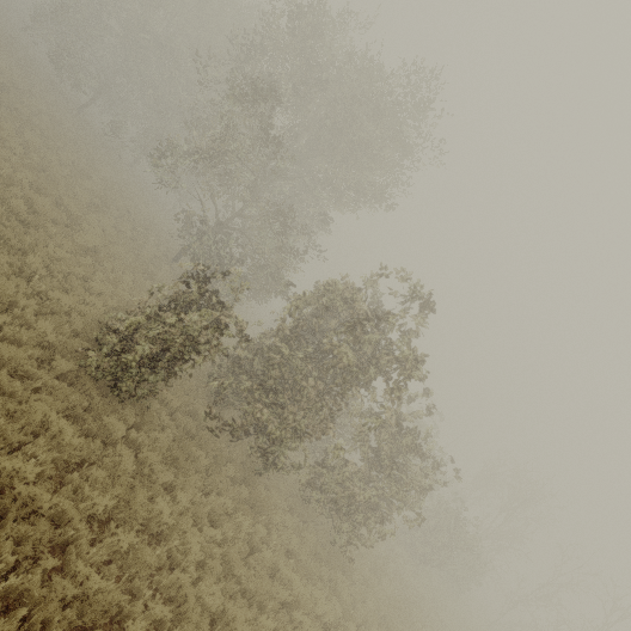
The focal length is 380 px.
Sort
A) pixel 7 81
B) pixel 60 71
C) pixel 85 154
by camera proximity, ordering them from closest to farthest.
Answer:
pixel 7 81 → pixel 85 154 → pixel 60 71

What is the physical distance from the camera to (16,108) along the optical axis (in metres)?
18.2

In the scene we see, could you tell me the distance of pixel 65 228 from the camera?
12.7 m

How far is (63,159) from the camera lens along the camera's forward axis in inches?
731

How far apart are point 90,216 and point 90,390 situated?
10839 mm

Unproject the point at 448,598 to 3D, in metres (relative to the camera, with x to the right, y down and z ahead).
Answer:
(8.43, 18.15, 24.49)

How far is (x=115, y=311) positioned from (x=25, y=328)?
3569 mm

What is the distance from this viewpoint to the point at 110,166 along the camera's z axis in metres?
28.2

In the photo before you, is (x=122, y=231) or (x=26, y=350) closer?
(x=26, y=350)

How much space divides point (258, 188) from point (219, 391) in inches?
506

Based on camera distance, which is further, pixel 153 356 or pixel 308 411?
pixel 308 411

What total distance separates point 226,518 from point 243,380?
394 centimetres

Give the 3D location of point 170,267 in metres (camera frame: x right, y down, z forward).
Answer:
(-8.80, -2.88, 22.52)

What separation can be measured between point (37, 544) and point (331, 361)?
22.5 ft

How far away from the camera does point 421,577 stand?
2141 centimetres

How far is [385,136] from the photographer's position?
65.9ft

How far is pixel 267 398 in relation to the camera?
10.6m

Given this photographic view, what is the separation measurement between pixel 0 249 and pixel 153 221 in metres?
18.6

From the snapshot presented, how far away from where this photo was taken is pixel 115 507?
240 inches

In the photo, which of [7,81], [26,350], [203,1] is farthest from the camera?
[203,1]
